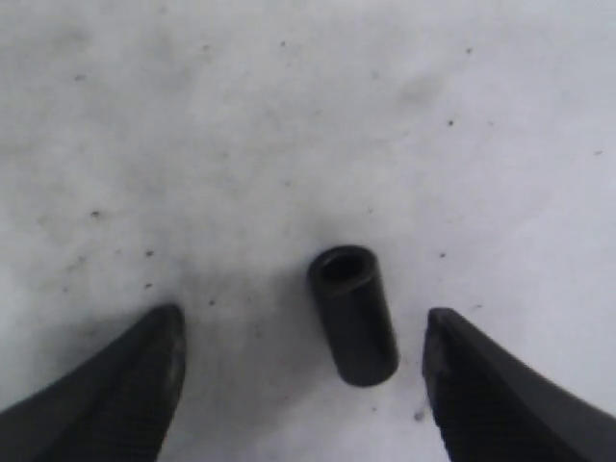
Do you know how wide the sleeve is?

0.019 meters.

Can you tell how far the white bench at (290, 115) is from the camera?

0.104 meters.

